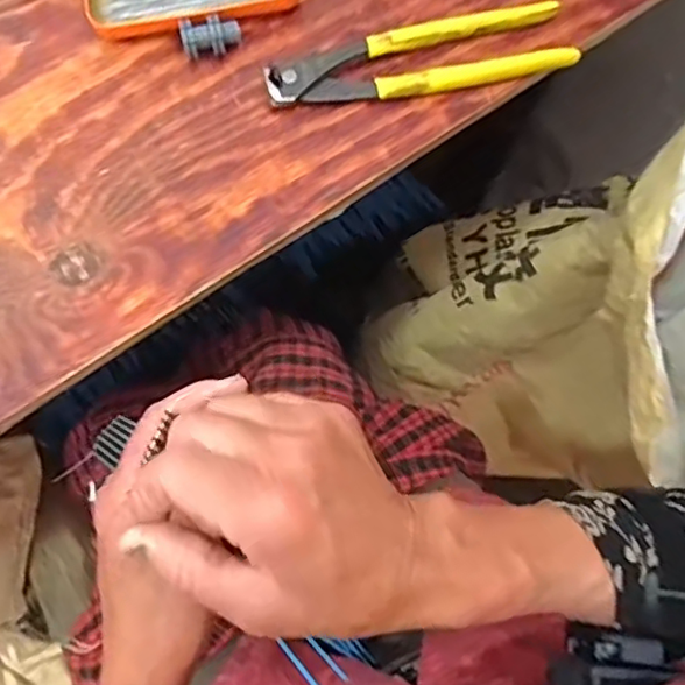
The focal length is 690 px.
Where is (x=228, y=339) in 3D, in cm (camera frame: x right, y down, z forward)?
(-11.6, -0.3, 70.2)

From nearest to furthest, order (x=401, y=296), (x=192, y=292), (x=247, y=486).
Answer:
(x=247, y=486), (x=192, y=292), (x=401, y=296)

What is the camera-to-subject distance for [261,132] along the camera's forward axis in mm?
442

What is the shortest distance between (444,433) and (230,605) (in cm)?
37.6

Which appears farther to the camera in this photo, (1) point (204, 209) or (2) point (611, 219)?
(2) point (611, 219)

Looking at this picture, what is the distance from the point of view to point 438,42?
463 millimetres

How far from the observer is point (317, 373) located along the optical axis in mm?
631

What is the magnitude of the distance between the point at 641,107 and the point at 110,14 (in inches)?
31.68

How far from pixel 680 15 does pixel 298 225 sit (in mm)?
711

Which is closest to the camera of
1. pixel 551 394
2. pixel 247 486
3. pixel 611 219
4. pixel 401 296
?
pixel 247 486

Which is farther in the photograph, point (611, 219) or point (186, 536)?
point (611, 219)

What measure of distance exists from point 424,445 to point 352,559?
1.121ft

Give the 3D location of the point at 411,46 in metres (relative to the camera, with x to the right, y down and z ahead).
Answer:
(0.046, -0.197, 0.458)

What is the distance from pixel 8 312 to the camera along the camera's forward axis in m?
0.401

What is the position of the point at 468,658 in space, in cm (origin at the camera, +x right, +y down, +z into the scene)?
(8.3, 20.9, 46.8)

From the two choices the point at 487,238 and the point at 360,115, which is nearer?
the point at 360,115

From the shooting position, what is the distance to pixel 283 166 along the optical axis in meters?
0.438

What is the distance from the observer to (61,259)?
41.3 cm

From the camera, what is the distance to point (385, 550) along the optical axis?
27.3 centimetres

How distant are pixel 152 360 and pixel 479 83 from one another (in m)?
0.628

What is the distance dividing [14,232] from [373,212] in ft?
2.188

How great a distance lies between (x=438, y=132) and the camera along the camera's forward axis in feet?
1.496

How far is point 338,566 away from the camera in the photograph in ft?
0.848
